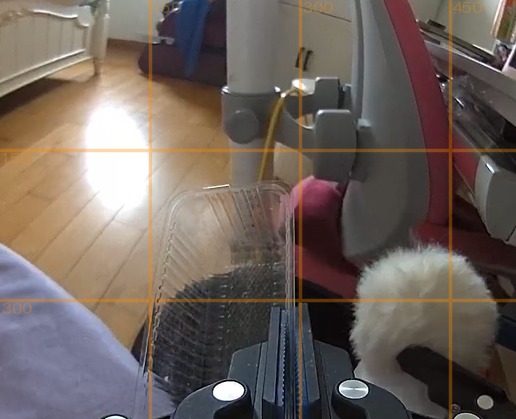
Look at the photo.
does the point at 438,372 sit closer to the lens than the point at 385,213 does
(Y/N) Y
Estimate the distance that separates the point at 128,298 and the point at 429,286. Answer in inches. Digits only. 33
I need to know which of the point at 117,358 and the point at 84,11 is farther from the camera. point at 84,11
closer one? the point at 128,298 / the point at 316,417 point at 316,417
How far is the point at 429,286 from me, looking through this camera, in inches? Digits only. 6
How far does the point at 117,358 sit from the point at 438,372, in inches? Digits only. 6
